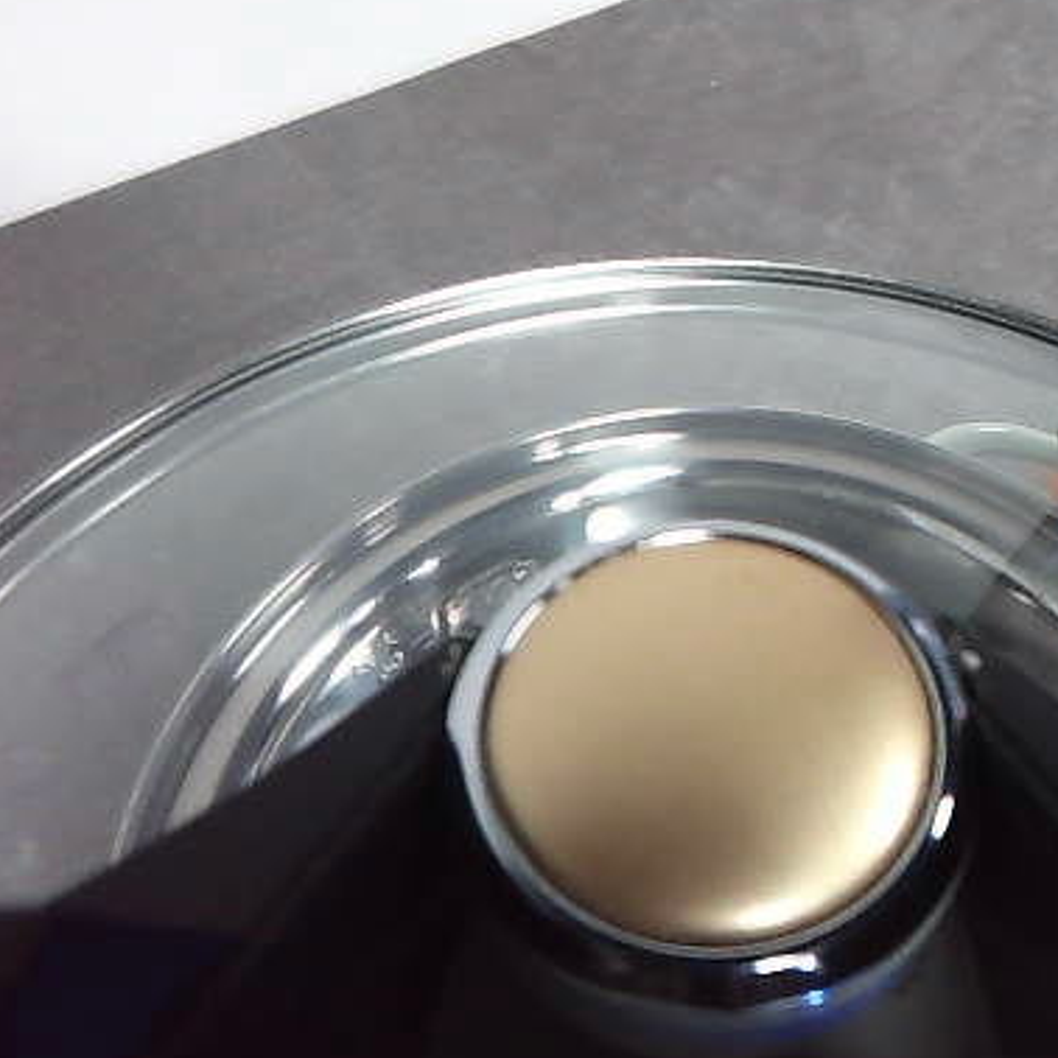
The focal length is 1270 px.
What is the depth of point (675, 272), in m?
0.203
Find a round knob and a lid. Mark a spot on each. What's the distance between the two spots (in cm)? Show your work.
Round knob: at (709, 726), depth ≈ 10.1 cm
Lid: at (317, 524), depth ≈ 17.8 cm
Difference in the image plane ≈ 5.5 cm
Depth difference = 17.8 - 10.1 = 7.7 cm
Total distance = sqrt(difference in the image plane^2 + depth difference^2) = sqrt(5.5^2 + 7.7^2) = 9.5 cm
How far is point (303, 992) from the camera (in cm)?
8.9
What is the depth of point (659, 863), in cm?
9.3
